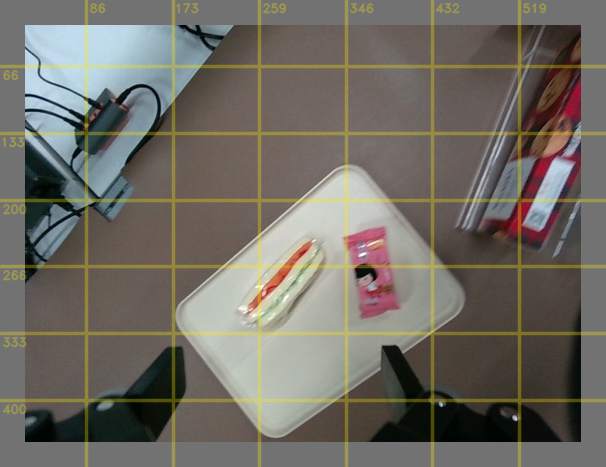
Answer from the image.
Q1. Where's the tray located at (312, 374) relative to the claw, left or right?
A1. Right.

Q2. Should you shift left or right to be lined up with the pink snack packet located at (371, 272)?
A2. Right.

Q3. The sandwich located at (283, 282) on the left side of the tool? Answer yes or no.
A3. Yes.

